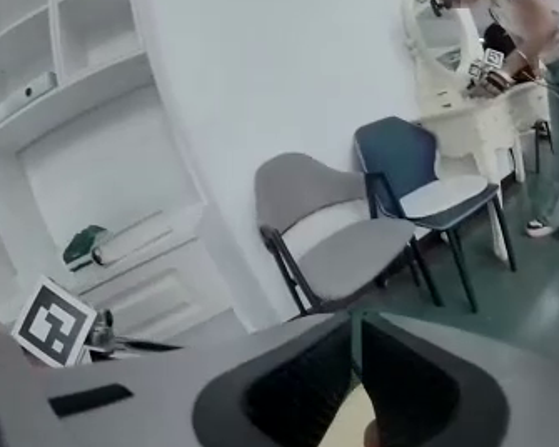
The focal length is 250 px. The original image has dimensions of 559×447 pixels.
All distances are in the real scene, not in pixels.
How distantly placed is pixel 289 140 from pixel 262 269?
0.572 m

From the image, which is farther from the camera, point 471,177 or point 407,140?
point 407,140

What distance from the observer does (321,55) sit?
3.334 feet

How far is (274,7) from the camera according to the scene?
931mm

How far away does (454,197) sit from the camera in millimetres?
817

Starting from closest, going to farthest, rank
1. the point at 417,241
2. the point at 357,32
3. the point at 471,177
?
the point at 471,177 < the point at 357,32 < the point at 417,241

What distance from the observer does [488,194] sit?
737 mm

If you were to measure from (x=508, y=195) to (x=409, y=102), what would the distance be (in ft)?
3.489

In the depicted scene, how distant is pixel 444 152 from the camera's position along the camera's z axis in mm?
1035

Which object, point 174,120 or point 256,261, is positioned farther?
point 256,261

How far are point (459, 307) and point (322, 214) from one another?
733 mm

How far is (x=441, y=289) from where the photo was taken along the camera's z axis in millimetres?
1016

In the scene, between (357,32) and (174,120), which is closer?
(174,120)

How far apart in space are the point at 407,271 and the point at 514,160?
4.274 ft

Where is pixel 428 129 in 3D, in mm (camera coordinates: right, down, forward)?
(732, -478, 1062)

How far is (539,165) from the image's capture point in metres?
1.288

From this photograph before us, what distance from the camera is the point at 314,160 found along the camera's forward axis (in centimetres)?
107.0

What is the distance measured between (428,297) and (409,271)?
0.843 ft

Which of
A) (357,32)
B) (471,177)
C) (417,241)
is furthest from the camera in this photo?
(417,241)

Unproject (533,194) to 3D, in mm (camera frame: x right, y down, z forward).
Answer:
(1707, -158, 1152)

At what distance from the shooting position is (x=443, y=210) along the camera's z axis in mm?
783

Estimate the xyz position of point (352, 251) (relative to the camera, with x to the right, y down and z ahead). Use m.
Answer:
(0.247, 0.099, 0.845)

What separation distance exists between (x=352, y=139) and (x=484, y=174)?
2.105ft
